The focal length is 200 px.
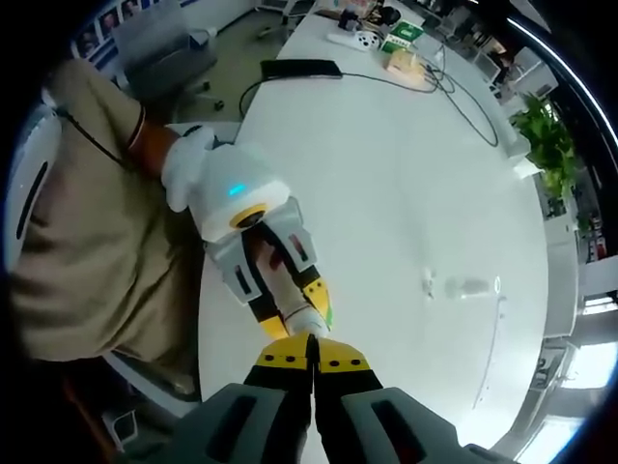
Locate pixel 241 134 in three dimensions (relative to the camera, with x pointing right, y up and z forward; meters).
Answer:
(-0.110, 0.152, 0.259)

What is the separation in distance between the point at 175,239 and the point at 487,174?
2.272 ft

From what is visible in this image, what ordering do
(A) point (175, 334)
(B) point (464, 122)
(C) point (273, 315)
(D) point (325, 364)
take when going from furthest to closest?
(B) point (464, 122)
(A) point (175, 334)
(C) point (273, 315)
(D) point (325, 364)

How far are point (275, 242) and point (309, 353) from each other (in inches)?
4.47

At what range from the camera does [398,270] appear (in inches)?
10.55

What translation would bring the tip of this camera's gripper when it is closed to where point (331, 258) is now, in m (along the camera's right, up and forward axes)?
(0.006, 0.031, 0.123)

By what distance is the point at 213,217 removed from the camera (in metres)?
0.107

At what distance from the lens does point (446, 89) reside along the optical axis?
453 millimetres

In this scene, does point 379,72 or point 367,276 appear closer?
point 367,276

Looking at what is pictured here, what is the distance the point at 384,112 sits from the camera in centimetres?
33.1

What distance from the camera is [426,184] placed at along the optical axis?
1.028 ft

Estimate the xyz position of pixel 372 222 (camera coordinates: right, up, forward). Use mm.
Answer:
(75, 21, 273)

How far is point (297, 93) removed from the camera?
297 millimetres

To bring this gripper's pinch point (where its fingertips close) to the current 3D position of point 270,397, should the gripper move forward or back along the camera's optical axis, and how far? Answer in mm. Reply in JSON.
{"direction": "back", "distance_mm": 78}

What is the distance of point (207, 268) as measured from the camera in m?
0.218

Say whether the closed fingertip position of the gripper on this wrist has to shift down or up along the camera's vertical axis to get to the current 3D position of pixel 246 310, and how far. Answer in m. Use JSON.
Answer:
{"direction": "down", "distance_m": 0.028}

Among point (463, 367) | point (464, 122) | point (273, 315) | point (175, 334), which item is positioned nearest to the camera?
point (273, 315)

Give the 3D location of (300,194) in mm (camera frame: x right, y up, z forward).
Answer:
(-21, 56, 258)

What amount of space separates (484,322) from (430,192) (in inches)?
11.65

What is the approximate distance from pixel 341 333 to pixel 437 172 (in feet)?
1.077

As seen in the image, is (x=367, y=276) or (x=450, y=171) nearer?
(x=367, y=276)

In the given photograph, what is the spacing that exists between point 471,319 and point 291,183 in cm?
39.9

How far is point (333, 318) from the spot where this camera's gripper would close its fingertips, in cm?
11.6

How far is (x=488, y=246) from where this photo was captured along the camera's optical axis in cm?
33.1

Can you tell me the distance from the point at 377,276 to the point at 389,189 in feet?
0.431

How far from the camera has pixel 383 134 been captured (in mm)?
315

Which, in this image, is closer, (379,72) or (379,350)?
(379,350)
